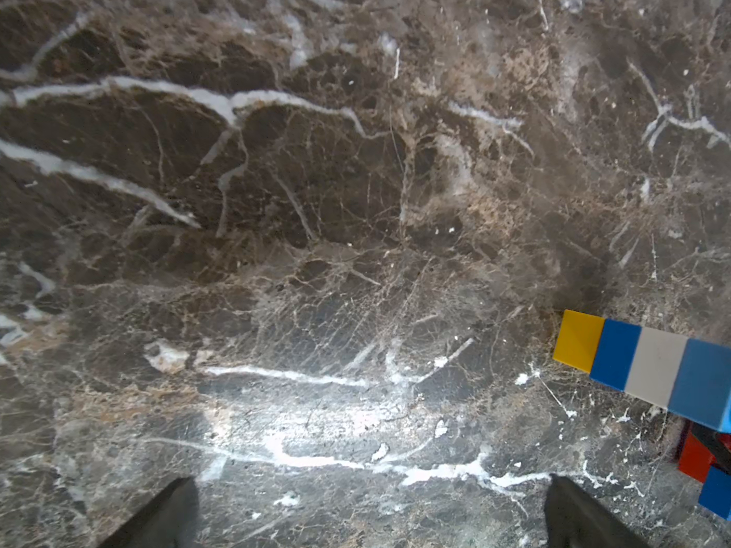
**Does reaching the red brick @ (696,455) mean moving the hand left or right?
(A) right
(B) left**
(A)

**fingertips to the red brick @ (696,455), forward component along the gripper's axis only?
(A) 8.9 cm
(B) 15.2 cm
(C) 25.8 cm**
(B)

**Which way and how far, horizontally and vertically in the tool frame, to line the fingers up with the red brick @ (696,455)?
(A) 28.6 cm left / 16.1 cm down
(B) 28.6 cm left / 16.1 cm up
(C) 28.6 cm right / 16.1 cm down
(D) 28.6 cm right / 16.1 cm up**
(C)

